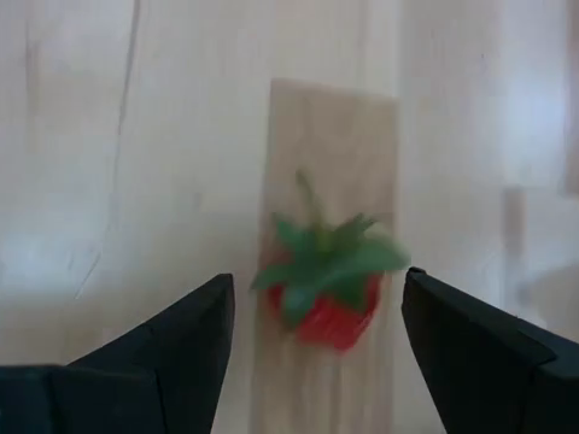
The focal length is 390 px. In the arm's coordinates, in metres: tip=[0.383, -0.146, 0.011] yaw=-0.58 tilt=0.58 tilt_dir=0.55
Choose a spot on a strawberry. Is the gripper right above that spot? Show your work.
Strawberry: pixel (327, 289)
Going straight down, the gripper lands at: (315, 289)
Gap right in the picture ≈ -0.002 m
Gap up in the picture ≈ 0.000 m
Picture right, in the arm's axes = (cos(yaw), sin(yaw)) = (cos(-0.58), sin(-0.58)) = (0.836, -0.548)
Picture up, in the arm's axes = (-sin(yaw), cos(yaw)) = (0.548, 0.836)
Move = gap right × picture right + gap up × picture up = -0.002 × (0.836, -0.548) + 0.000 × (0.548, 0.836) = (-0.002, 0.001) m
Target = tip + move = (0.383, -0.146) + (-0.002, 0.001) = (0.381, -0.145) m
Distance to move = √((-0.002)² + 0.001²) = 0.002 m
Lined up (within 0.02 m)? 0.002 < 0.02, so yes
